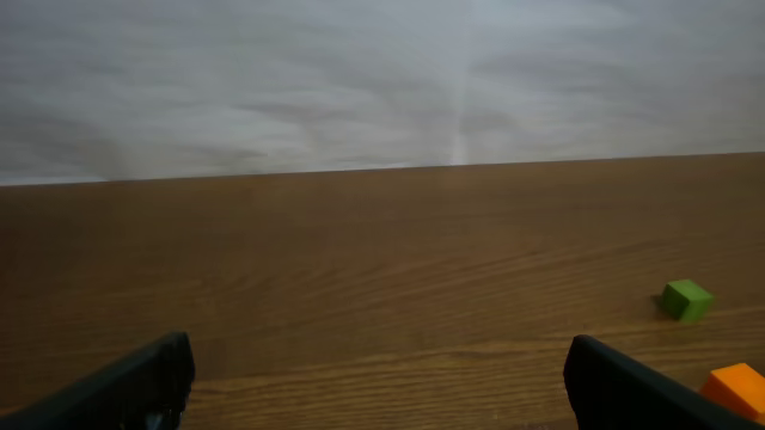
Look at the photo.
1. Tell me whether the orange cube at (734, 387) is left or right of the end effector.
Right.
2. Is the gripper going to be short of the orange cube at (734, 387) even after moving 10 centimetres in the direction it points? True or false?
False.
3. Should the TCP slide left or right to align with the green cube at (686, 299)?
Right.
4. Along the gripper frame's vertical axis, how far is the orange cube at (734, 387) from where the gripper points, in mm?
Down by 99 millimetres.
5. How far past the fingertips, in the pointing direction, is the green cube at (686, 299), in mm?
216 millimetres.
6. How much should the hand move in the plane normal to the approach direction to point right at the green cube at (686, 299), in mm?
Right by 278 millimetres, down by 148 millimetres.
